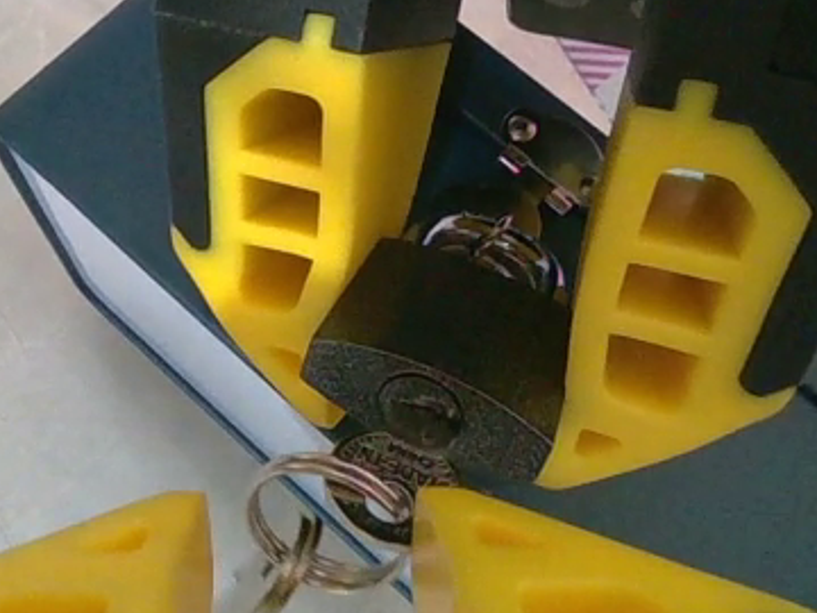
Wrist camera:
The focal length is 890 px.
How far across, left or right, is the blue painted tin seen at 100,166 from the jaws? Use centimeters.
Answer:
left 3.7
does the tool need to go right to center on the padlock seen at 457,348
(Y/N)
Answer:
Y.
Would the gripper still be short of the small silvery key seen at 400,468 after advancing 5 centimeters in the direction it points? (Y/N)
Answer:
N.
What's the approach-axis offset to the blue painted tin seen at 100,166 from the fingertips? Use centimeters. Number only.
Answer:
7.9
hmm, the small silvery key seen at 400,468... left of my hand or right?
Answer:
right
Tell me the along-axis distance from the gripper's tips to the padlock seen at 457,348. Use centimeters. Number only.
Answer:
2.5
